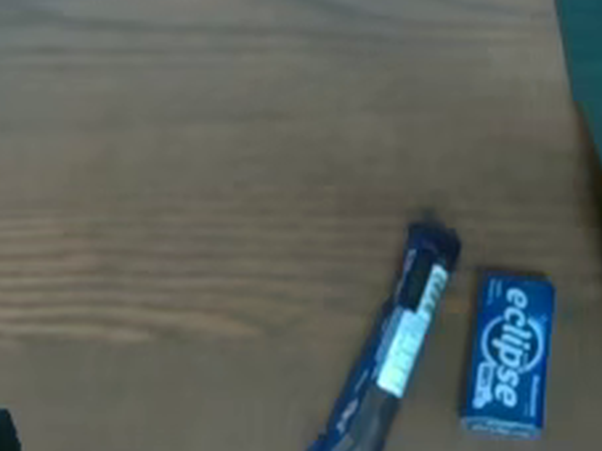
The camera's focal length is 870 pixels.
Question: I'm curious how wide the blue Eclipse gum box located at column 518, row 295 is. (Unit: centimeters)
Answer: It measures about 3.7 centimeters.

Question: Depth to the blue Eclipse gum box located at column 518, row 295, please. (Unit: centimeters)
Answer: Somewhere near 44.9 centimeters.

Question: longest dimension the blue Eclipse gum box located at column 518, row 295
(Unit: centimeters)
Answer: That's around 8.2 centimeters.

